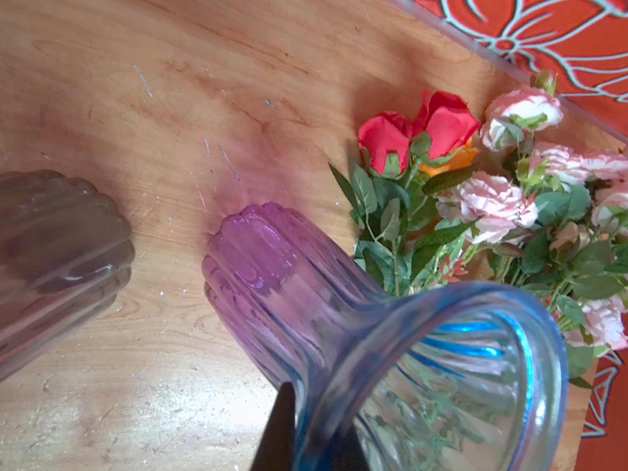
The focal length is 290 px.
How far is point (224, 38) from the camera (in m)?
0.250
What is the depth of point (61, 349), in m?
0.230
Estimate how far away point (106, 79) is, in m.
0.223
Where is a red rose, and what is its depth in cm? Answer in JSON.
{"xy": [446, 118], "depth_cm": 25.5}
